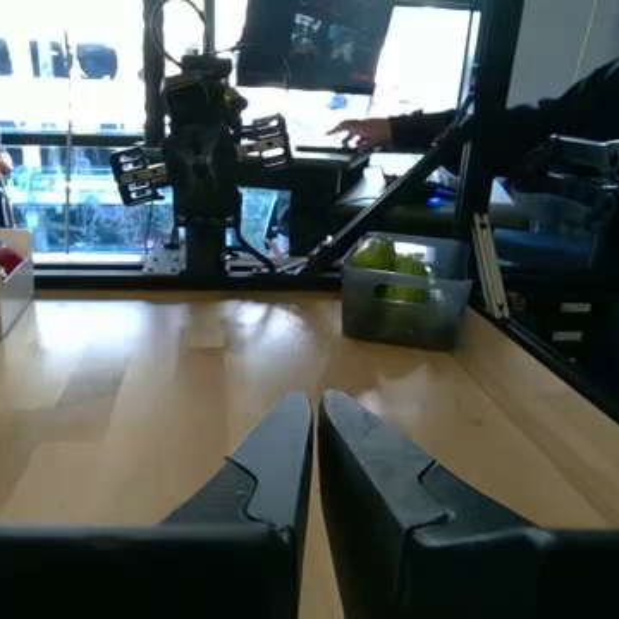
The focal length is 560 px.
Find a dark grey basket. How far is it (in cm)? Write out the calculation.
Location: (420, 325)
Opposite edges: (342, 285), (468, 297)
Apparent size = sqrt((468 - 342)^2 + (297 - 285)^2) = 127 px
Real size ≈ 13.2 cm
Distance from the camera = focal length * real size / apparent size = 560 * 13.2 / 127 = 58.2 cm
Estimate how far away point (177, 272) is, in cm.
77.5
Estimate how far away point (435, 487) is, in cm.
6.5
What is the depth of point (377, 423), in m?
0.085
